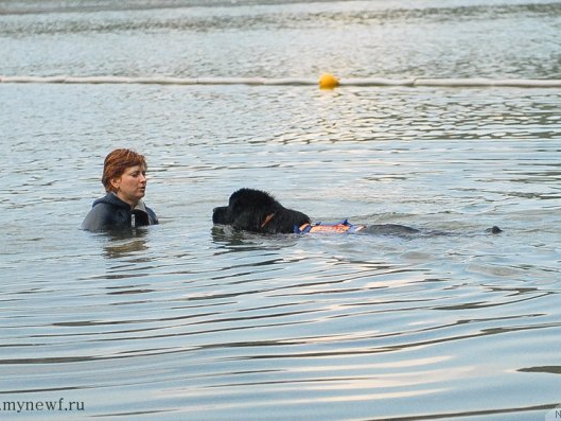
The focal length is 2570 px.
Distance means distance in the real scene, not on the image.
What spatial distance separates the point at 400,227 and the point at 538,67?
98.2 ft

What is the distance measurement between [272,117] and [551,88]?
18.3 ft

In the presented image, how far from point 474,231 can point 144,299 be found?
358cm

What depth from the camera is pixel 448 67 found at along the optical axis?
5046 centimetres

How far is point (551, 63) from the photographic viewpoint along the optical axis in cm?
4972

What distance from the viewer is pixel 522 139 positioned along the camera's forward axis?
30080 millimetres

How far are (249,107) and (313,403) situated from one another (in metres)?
29.2

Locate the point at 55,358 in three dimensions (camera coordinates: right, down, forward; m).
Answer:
(-1.19, 0.78, 13.57)

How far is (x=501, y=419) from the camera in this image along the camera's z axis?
11139 millimetres

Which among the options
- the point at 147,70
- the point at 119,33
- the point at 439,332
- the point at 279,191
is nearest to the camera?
the point at 439,332

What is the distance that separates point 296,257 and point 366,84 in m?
27.8

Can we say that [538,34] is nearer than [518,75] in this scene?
No

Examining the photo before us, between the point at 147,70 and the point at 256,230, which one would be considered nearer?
the point at 256,230

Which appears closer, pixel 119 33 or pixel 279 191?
pixel 279 191

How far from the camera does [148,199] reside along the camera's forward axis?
24.9 metres

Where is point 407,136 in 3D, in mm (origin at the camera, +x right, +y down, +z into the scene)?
(1564, -912, 31651)

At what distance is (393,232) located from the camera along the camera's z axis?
18833mm

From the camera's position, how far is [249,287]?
1675 centimetres

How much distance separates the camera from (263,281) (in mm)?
17078

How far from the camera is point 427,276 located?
16678 mm

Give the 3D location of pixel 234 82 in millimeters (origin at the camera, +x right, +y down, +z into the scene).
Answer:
(-868, -2442, 48996)

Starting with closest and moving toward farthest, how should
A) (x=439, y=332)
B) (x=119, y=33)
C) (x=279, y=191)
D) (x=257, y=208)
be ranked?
(x=439, y=332)
(x=257, y=208)
(x=279, y=191)
(x=119, y=33)

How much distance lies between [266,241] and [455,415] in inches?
333
